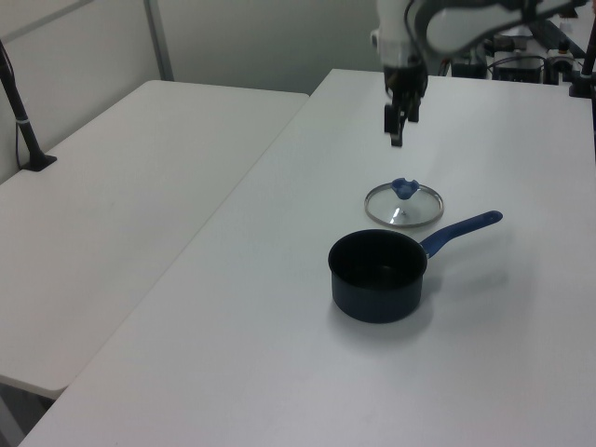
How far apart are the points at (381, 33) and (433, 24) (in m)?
0.154
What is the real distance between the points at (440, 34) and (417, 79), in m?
0.179
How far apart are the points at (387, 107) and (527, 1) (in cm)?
30.3
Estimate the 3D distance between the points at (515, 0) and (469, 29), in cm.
7.1
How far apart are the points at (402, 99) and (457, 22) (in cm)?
22.9
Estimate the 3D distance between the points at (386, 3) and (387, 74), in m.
0.138
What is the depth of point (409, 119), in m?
1.173
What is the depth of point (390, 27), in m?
0.965
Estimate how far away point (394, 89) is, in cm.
104.6
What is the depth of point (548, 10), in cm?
81.4
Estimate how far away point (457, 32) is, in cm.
84.4
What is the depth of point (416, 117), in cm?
116.1
